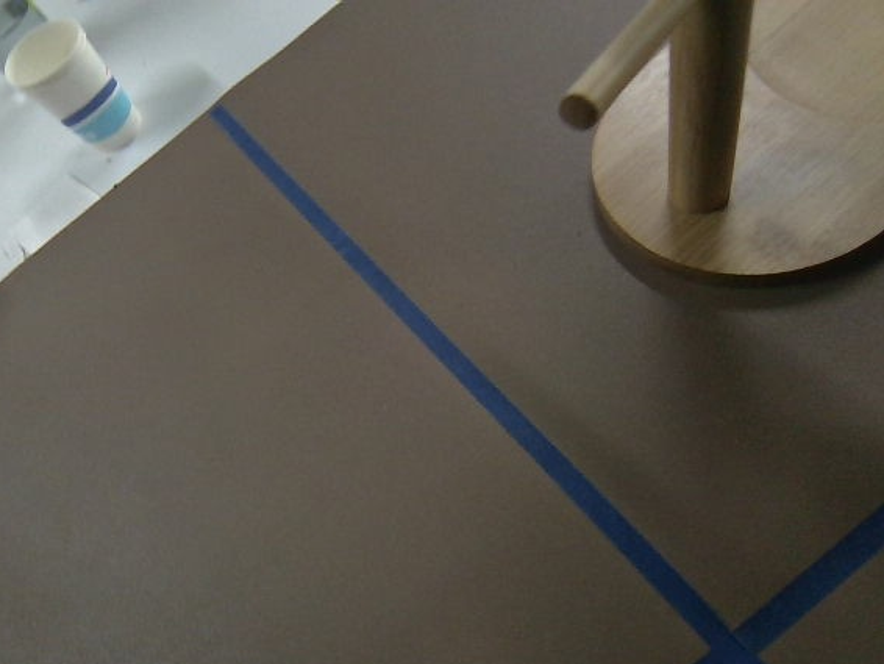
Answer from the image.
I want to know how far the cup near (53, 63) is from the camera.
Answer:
21.3 inches.
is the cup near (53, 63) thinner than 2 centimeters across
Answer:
No.
